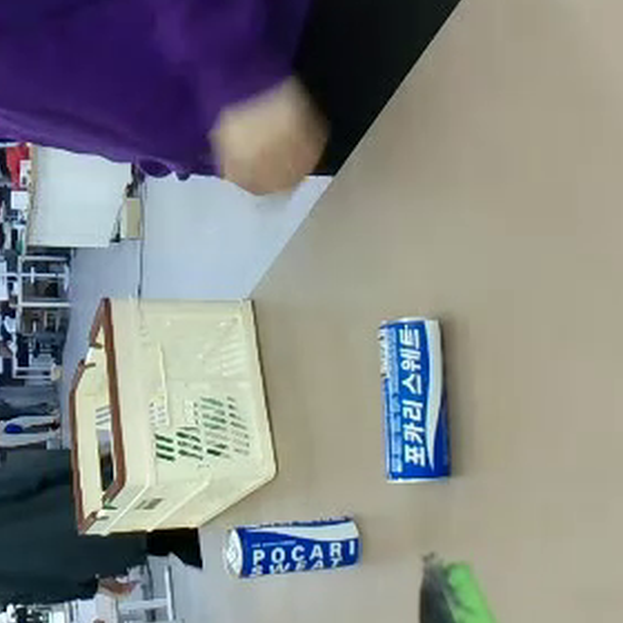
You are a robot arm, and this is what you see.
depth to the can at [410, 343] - 58.8 cm
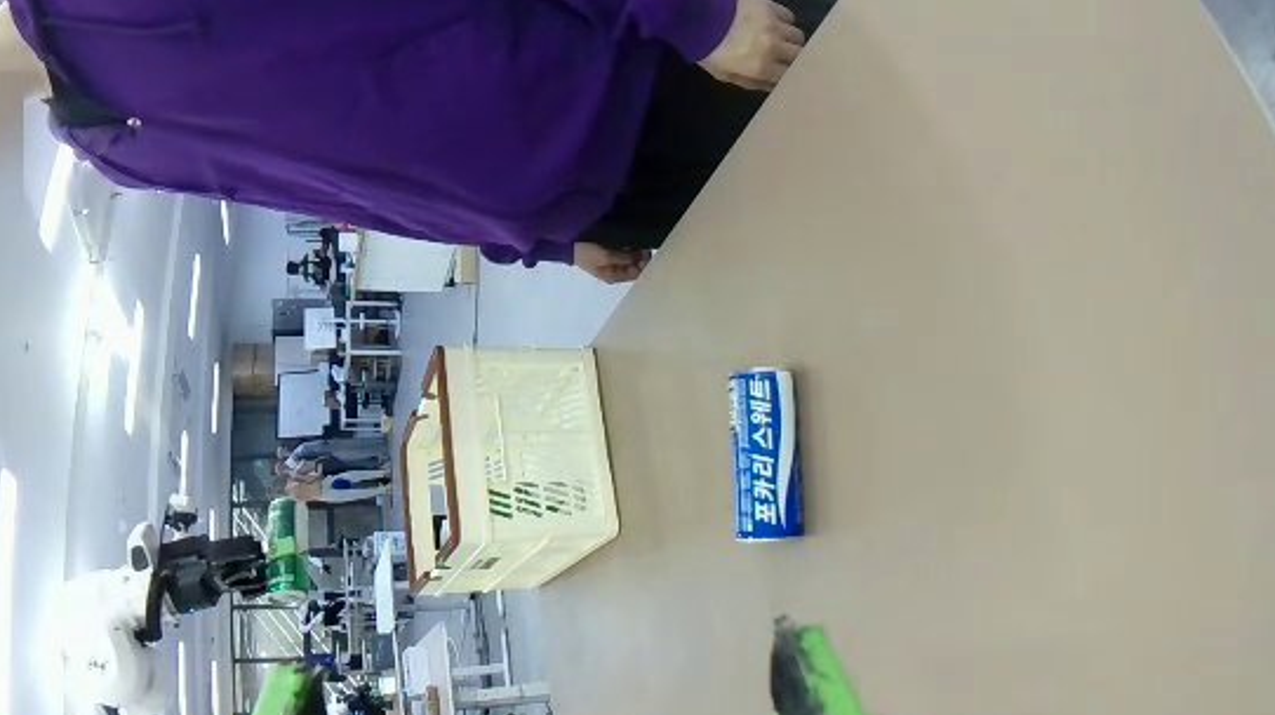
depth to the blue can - 58.7 cm
